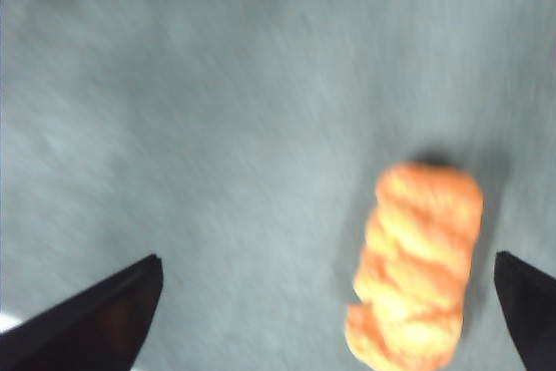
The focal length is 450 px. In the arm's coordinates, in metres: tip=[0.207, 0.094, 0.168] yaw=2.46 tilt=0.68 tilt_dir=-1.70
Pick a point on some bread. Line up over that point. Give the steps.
Bread: at (415, 271)
Where the gripper would land: (417, 258)
Gap right in the picture ~ -0.002 m
Gap up in the picture ~ -0.005 m
Picture right, in the arm's axes = (cos(yaw), sin(yaw)) = (cos(2.46), sin(2.46)) = (-0.777, 0.630)
Picture up, in the arm's axes = (-sin(yaw), cos(yaw)) = (-0.630, -0.777)
Move = gap right * picture right + gap up * picture up = -0.002 * (-0.777, 0.630) + (-0.005) * (-0.630, -0.777) = (0.005, 0.003) m
New position = tip + move = (0.207, 0.094) + (0.005, 0.003) = (0.212, 0.097) m
Length of the move = sqrt(0.005**2 + 0.003**2) = 0.006 m
Lined up before the move (within 0.02 m)? 0.006 < 0.02, so yes
